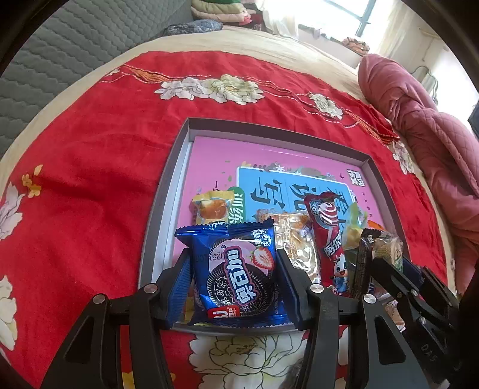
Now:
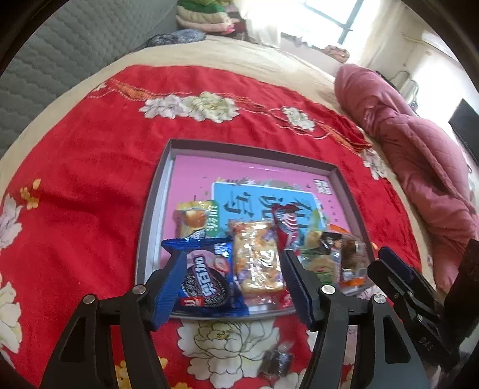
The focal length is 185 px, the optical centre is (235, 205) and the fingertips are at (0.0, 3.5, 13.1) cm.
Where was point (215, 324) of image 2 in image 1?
[236, 338]
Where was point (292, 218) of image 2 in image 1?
[332, 208]
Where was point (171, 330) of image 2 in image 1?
[181, 344]
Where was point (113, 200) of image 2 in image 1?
[120, 186]
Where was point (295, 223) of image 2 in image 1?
[336, 214]
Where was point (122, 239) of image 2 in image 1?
[128, 232]
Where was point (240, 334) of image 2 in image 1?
[265, 348]
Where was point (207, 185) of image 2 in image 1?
[230, 170]
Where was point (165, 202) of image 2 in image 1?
[181, 189]
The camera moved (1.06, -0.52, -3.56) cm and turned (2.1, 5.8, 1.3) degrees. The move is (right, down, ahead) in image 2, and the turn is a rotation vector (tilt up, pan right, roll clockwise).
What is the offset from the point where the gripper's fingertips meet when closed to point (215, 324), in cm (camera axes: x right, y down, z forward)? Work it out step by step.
Match in image 1: (236, 338)
Lens distortion: too large to triangulate
Depth ~ 15.1 cm
Right of the camera ~ -1.9 cm
Down from the camera ~ 11.5 cm
From the fingertips = (right, down, depth) - fingertips = (-1.9, 11.5, 15.1) - (0.0, 3.5, 13.1) = (-1.9, 8.0, 2.0) cm
Between the fingers? no
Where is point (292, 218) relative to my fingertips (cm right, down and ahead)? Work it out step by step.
Match in image 1: (332, 208)
Lens distortion: too large to triangulate
Depth ~ 19.4 cm
Right of the camera ~ 6.2 cm
Down from the camera ~ 1.4 cm
From the fingertips = (right, down, depth) - fingertips = (6.2, 1.4, 19.4) - (0.0, 3.5, 13.1) = (6.2, -2.1, 6.3) cm
Between the fingers? no
